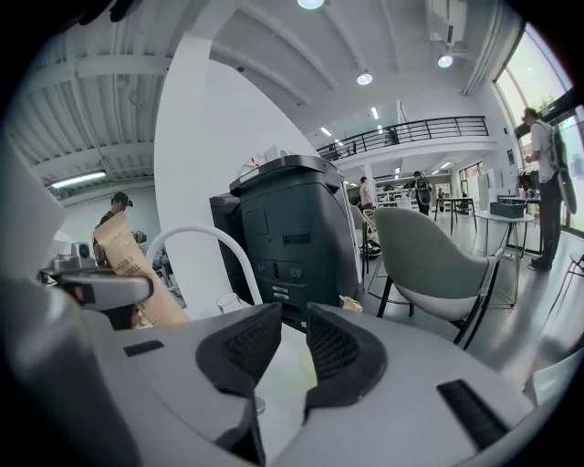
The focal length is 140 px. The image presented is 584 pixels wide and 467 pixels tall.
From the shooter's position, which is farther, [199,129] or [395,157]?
[395,157]

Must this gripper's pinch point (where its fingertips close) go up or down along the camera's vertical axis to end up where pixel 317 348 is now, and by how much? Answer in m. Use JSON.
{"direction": "down", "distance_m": 0.038}

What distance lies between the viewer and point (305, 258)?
1.841ft

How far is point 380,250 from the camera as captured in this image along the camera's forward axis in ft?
5.98

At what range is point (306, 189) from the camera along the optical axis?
20.42 inches

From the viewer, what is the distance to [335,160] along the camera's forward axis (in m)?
5.11

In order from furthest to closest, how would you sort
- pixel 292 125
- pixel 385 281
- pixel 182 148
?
pixel 292 125 → pixel 385 281 → pixel 182 148

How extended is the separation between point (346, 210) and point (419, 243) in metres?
0.42

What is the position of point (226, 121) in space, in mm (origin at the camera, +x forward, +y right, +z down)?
(1394, -878, -1465)

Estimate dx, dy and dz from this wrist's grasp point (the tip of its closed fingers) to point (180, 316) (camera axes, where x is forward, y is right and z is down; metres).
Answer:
(0.011, -0.124, 0.043)

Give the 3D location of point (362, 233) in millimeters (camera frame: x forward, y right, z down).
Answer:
(1298, 687, -2)

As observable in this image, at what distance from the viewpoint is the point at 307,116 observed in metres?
4.64

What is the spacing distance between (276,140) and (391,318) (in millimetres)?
2850

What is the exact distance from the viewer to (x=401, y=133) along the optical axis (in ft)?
11.08

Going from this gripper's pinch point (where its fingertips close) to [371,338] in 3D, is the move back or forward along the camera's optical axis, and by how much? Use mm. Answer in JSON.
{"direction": "back", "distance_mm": 52}

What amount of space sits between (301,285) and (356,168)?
556.5 centimetres

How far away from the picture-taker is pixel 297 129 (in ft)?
8.85

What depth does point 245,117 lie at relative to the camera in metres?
1.64

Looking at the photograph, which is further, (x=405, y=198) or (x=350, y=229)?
(x=405, y=198)

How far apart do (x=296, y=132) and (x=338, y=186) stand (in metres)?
2.91

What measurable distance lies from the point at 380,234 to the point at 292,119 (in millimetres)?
6437

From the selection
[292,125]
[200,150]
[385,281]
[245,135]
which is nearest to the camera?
[200,150]

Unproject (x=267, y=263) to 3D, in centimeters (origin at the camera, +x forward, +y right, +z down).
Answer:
(68.4, -13.4, 14.8)

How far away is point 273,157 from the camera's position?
193.2cm

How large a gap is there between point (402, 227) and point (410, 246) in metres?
0.06

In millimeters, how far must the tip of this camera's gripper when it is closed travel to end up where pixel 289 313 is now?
661

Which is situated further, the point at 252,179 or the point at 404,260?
the point at 252,179
